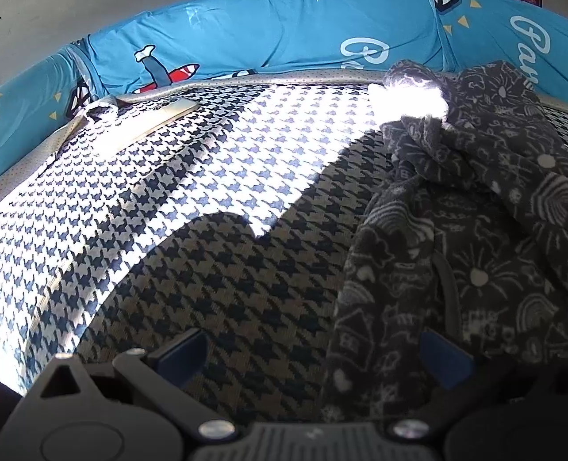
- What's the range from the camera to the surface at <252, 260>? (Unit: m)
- 0.241 m
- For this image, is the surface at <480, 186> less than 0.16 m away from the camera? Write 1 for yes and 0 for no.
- 0
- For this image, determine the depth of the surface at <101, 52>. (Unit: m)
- 0.537 m
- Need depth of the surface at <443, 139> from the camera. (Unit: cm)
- 24.2 cm
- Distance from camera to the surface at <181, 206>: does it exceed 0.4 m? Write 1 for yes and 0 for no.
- 0
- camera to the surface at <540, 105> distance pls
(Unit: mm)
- 317 mm
